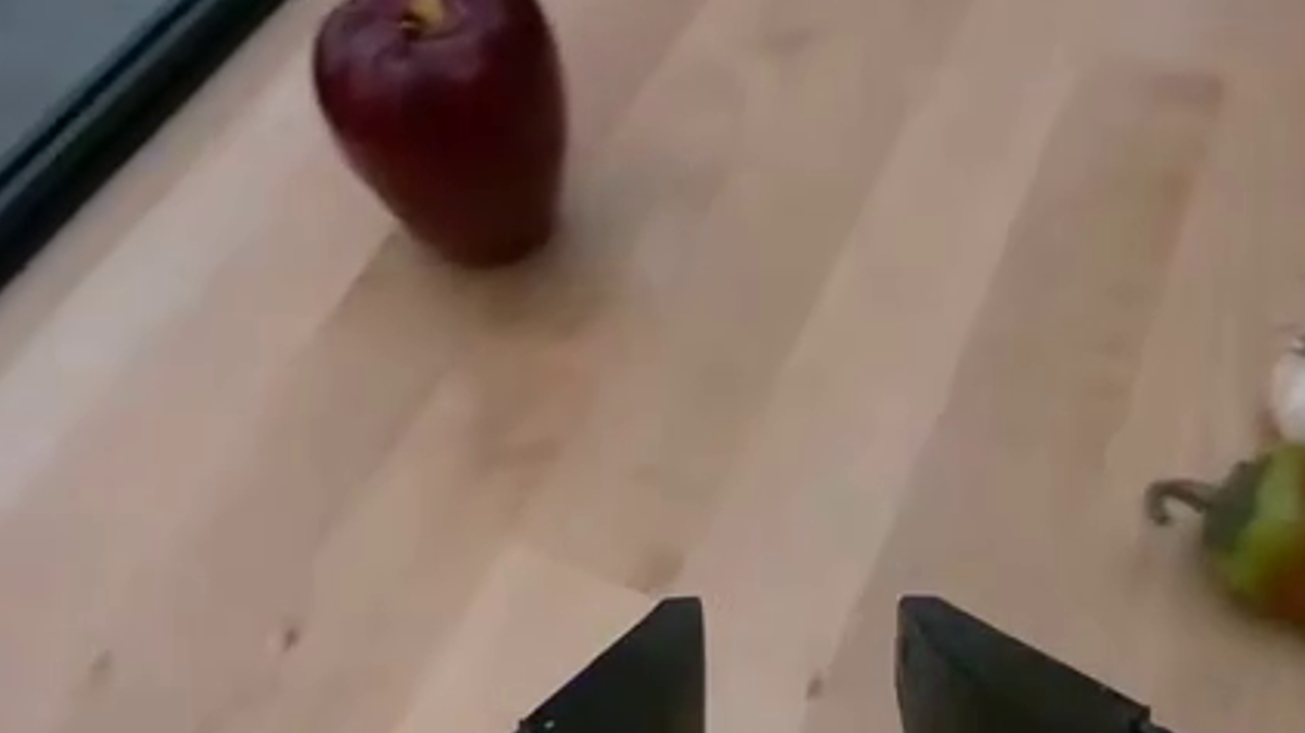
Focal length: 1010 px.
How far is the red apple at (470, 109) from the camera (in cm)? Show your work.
True size ≈ 6.4 cm
Edges: (332, 128), (565, 97)
Apparent size = √((565 − 332)² + (128 − 97)²) = 235 px
Distance from the camera = focal length × true size ÷ apparent size = 1010 × 6.4 ÷ 235 = 27.5 cm
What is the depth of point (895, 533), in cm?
26.9
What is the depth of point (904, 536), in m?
0.268
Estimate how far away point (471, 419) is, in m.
0.295
